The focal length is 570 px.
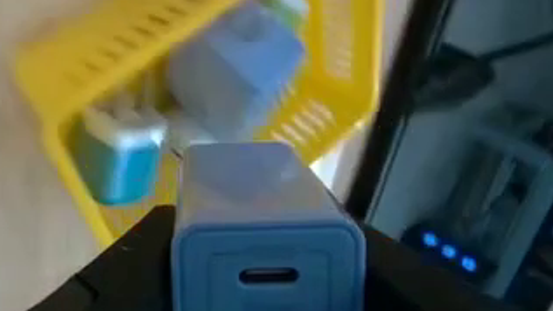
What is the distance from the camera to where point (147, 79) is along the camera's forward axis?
22.0 centimetres

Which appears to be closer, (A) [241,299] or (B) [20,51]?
(A) [241,299]

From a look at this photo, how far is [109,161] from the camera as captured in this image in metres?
0.208

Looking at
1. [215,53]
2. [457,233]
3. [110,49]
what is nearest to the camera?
[110,49]

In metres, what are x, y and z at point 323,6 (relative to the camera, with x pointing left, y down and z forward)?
(-0.020, -0.067, 0.258)

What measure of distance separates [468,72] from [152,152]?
31.1cm

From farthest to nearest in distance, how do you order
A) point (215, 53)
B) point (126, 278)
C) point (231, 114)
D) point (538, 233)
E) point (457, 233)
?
point (457, 233) > point (538, 233) > point (231, 114) > point (215, 53) > point (126, 278)

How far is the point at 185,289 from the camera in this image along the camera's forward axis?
0.078m

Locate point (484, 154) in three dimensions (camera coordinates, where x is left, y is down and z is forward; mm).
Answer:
(-1252, -10, 3676)

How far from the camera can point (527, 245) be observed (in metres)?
3.393

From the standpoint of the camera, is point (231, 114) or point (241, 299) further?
point (231, 114)

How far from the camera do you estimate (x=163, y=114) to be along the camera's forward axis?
22.5 cm

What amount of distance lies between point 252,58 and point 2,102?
9.2 centimetres

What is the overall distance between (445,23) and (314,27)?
166 millimetres

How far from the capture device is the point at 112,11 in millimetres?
198

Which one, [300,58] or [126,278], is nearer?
[126,278]

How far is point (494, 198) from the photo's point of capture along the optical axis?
367.1 centimetres

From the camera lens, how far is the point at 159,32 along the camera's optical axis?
0.173 m

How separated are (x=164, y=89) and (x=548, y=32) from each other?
12.366 feet

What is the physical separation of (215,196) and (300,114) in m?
0.202

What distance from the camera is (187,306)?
79 mm

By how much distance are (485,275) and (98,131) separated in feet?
11.544

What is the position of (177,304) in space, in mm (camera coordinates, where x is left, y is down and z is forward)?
(14, 21, 79)
